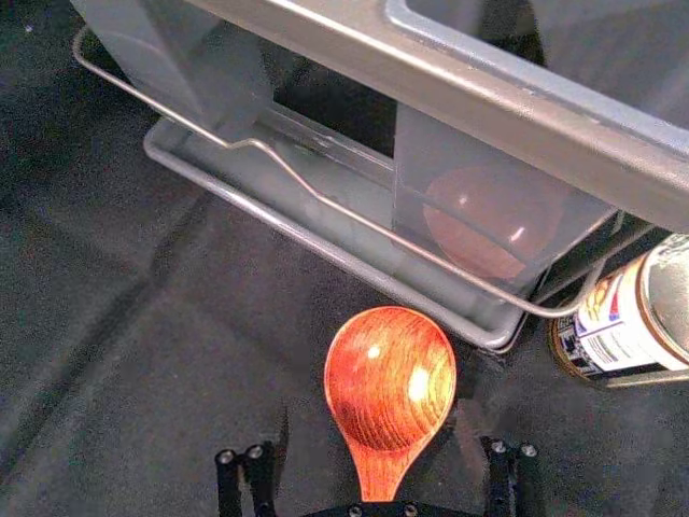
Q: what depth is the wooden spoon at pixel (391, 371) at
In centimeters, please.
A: Roughly 20.3 centimeters.
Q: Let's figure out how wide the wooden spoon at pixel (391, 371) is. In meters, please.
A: Roughly 0.059 meters.
